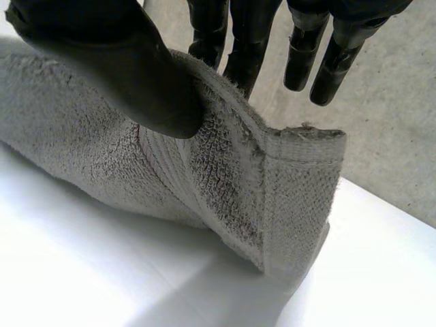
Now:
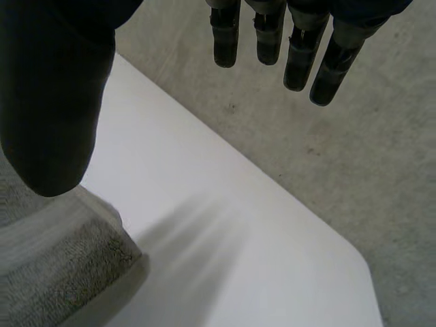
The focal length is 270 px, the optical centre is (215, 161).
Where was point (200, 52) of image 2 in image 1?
[299, 95]
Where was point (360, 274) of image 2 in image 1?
out of view
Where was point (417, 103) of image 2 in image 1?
out of view
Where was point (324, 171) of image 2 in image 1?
out of view
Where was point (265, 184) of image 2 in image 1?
[395, 215]
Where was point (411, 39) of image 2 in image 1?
out of view
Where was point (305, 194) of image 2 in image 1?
out of view
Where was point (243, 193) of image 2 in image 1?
[377, 227]
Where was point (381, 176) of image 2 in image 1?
out of view
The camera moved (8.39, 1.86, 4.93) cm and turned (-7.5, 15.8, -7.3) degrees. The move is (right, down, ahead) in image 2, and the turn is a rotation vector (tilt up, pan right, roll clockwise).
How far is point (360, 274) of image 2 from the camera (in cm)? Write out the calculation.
Same point in image 1: out of view, so can't triangulate
Depth ≈ 50.5 cm
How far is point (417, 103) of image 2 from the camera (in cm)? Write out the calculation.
Same point in image 1: out of view, so can't triangulate
Depth ≈ 49.5 cm
